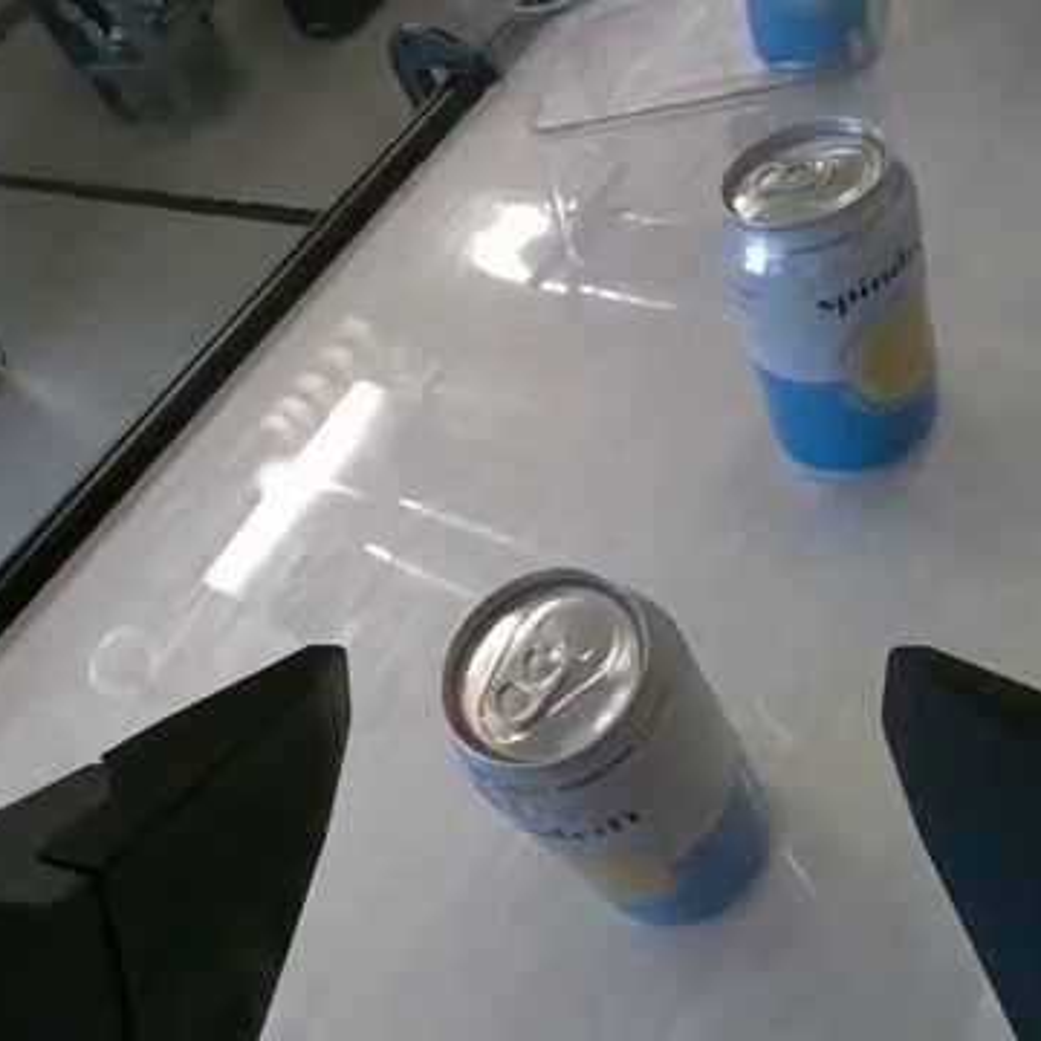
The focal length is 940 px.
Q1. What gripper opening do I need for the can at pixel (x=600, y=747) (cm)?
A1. It measures about 5.9 cm.

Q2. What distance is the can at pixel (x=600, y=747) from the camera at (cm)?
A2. 21.2 cm, roughly.

